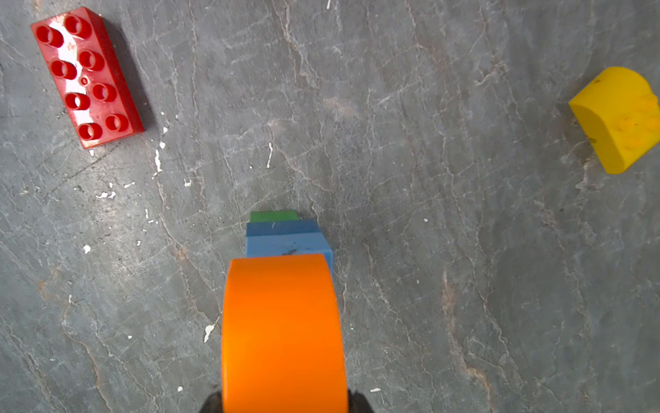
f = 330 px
The spot at pixel x=600, y=206 is how far from the orange rounded brick at pixel x=284, y=363?
A) 29.2 cm B) 18.9 cm
Answer: A
The spot at pixel x=386, y=136 is how far from the spot at pixel x=508, y=192?
A) 45.3 cm B) 10.2 cm C) 4.8 cm D) 21.5 cm
Answer: B
The spot at pixel x=247, y=143 is how far from the spot at pixel x=294, y=8?
A) 8.0 cm B) 14.4 cm
Answer: A
